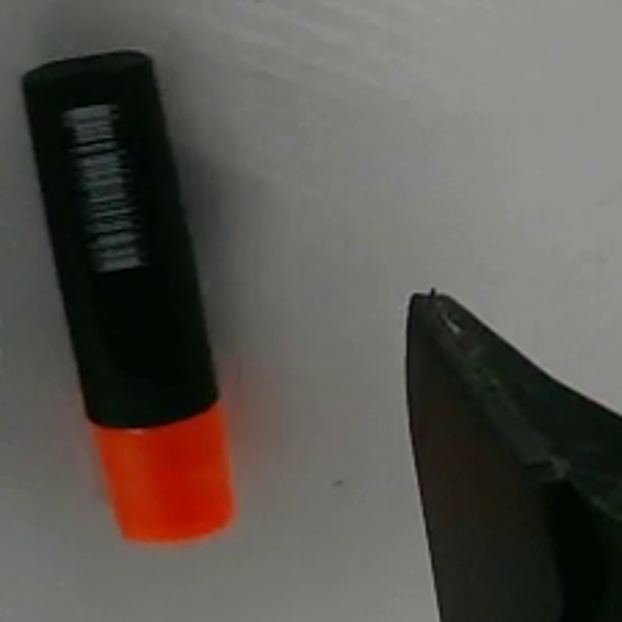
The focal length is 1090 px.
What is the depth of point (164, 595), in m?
0.258
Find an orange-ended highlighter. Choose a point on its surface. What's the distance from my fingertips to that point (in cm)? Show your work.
Where the fingertips would meet: pixel (194, 312), depth ≈ 14.9 cm
Orange-ended highlighter: pixel (117, 219), depth ≈ 19.9 cm
Forward = object depth - fingertip depth = 19.9 - 14.9 = 5.0 cm
Right of the fingertips ≈ -1.6 cm
Down from the fingertips ≈ -1.1 cm
Distance = √(forward² + right² + down²) = √(5.0² + (-1.6)² + (-1.1)²) = 5.4 cm
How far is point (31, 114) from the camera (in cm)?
19.4
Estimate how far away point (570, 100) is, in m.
0.210
